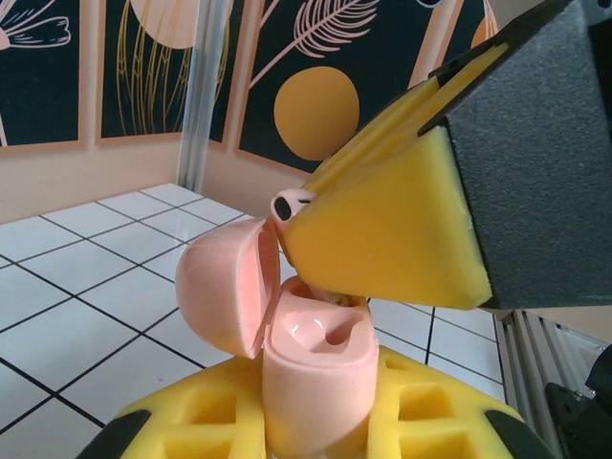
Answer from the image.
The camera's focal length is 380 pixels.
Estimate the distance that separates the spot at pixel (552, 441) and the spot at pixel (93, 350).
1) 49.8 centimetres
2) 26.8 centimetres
1
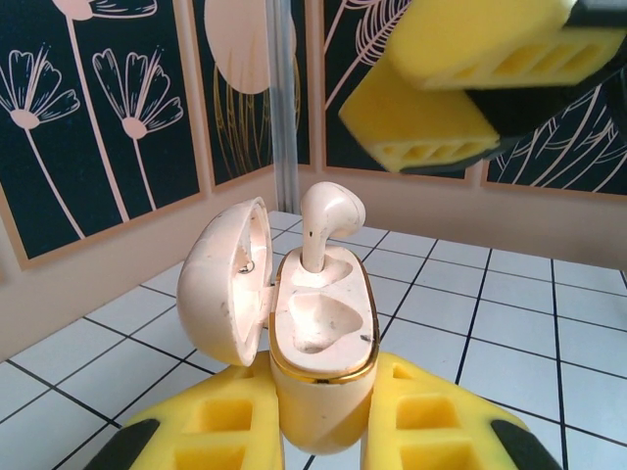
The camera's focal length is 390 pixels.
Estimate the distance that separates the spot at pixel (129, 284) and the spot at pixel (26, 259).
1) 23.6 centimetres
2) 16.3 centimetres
2
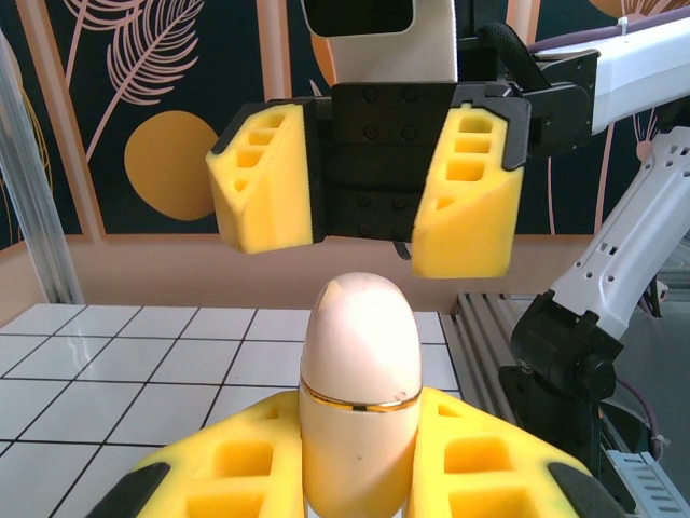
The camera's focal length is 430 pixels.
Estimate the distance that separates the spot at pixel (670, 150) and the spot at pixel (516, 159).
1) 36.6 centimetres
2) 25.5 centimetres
1
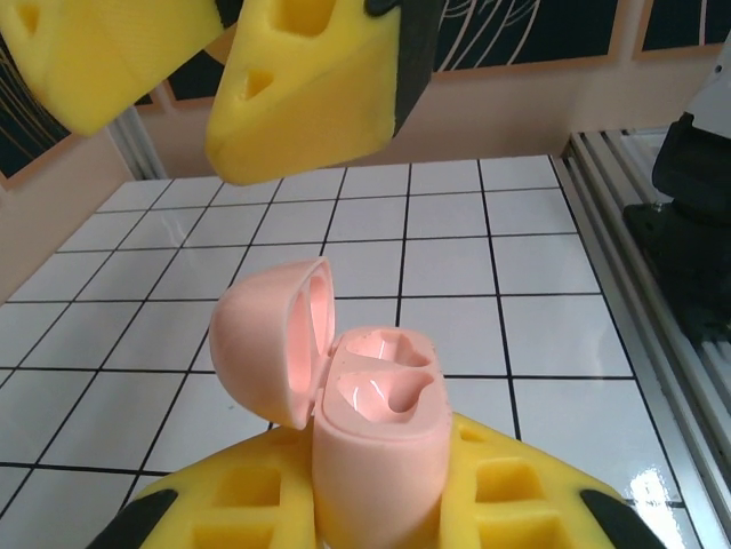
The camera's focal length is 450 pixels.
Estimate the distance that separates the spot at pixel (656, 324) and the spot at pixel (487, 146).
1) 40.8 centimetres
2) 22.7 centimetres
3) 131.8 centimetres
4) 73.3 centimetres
1
